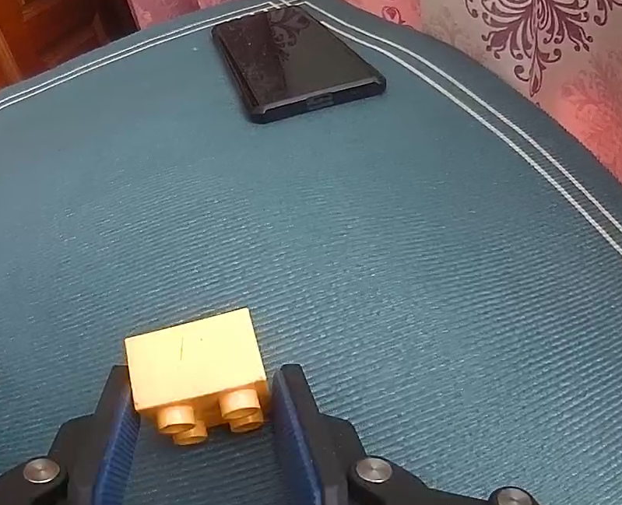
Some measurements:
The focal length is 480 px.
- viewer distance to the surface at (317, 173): 8.1 inches.
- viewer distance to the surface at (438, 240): 6.8 inches.
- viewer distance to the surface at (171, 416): 4.0 inches.
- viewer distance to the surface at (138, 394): 4.0 inches.
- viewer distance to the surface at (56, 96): 12.6 inches.
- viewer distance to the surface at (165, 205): 8.0 inches.
